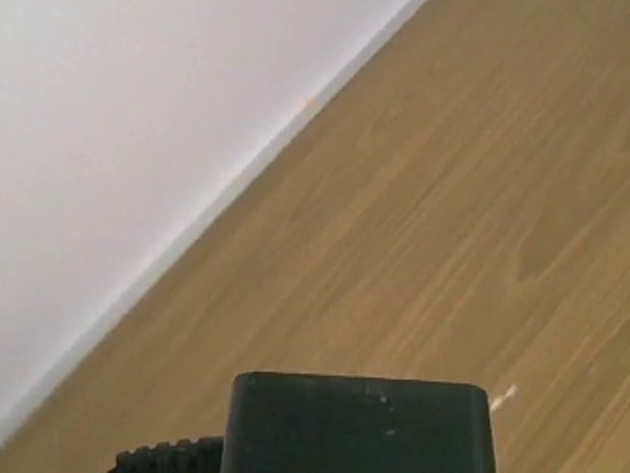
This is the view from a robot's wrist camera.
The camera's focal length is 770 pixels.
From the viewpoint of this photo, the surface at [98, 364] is 51cm away.
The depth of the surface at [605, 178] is 47cm.
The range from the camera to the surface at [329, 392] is 10cm.
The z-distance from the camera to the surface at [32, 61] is 46cm.
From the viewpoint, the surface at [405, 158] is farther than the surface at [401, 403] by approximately 44cm.
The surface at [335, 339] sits 46cm from the camera.
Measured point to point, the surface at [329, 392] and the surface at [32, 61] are 41cm apart.
